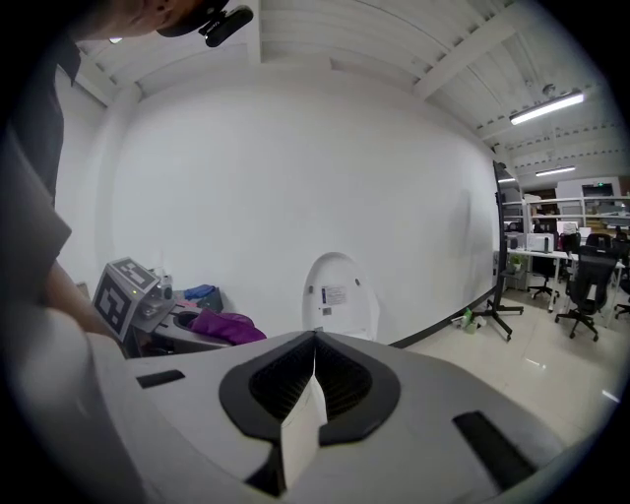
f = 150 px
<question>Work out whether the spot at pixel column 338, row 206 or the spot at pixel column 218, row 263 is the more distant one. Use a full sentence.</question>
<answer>Of the spot at pixel column 338, row 206 and the spot at pixel column 218, row 263, the one sitting further away is the spot at pixel column 338, row 206.</answer>
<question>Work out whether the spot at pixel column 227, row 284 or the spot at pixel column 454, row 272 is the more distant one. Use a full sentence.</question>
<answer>Of the spot at pixel column 227, row 284 and the spot at pixel column 454, row 272, the one sitting further away is the spot at pixel column 454, row 272.</answer>
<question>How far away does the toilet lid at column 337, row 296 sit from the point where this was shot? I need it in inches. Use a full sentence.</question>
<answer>The toilet lid at column 337, row 296 appears at a camera distance of 31.9in.</answer>
